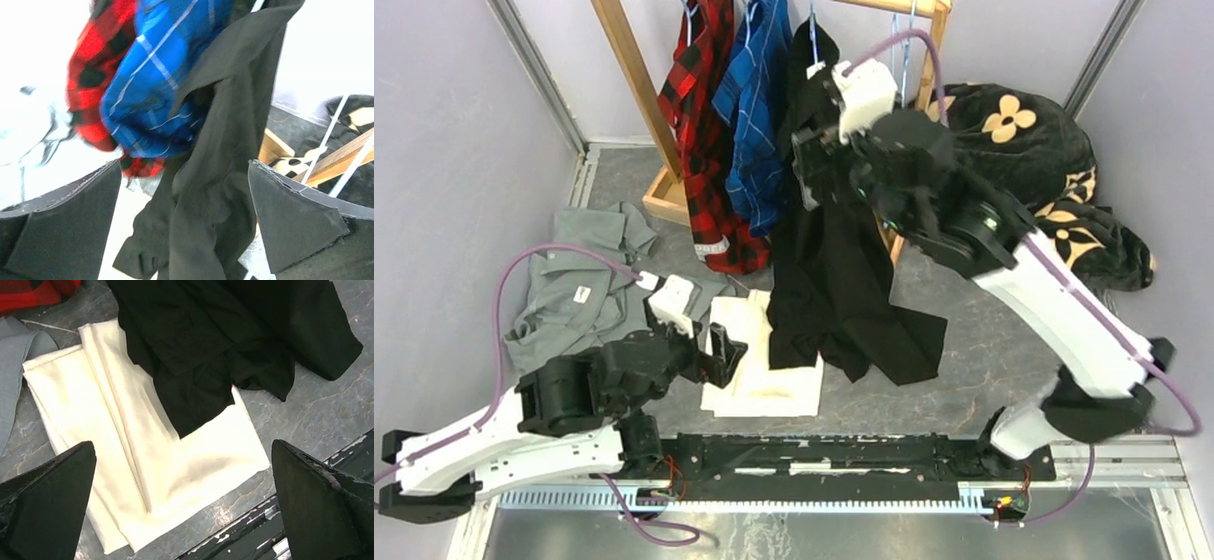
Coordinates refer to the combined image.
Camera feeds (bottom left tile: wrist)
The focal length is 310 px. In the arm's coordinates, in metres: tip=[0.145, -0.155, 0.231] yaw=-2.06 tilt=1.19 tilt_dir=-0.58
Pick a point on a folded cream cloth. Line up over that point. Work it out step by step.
Folded cream cloth: at (142, 448)
Where the gripper would land: (143, 479)
Error right in the picture ≈ -0.003 m
Error up in the picture ≈ 0.033 m
Picture right, in the arm's axes = (cos(yaw), sin(yaw)) = (cos(-2.06), sin(-2.06)) = (-0.470, -0.883)
Picture up, in the arm's axes = (-sin(yaw), cos(yaw)) = (0.883, -0.470)
Move = error right × picture right + error up × picture up = -0.003 × (-0.470, -0.883) + 0.033 × (0.883, -0.470) = (0.031, -0.013) m
Goal = tip + move = (0.145, -0.155) + (0.031, -0.013) = (0.176, -0.168) m
Distance to move = √(0.031² + (-0.013)²) = 0.034 m
Lined up to begin with (within 0.02 m)? 0.034 ≥ 0.02, so no
